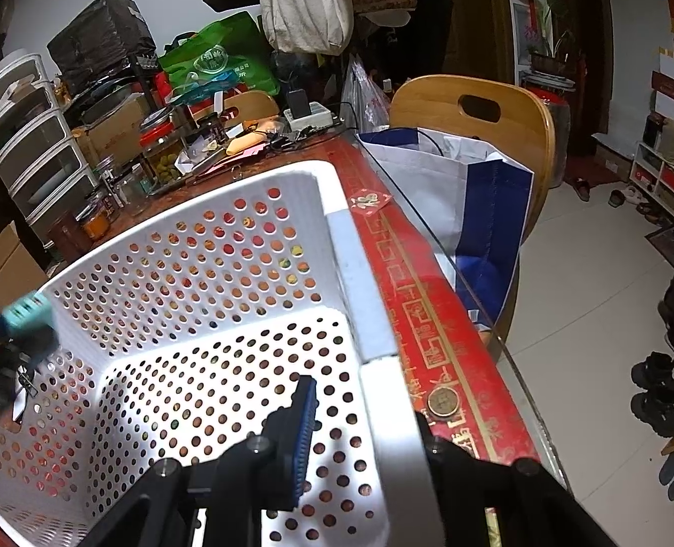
farther from viewpoint pixel (445,376) vs the table @ (449,321):
the table @ (449,321)
pixel (298,440) z-depth:
81 millimeters
pixel (563,151) observed depth:
1479 millimeters
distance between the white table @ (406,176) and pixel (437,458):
not visible
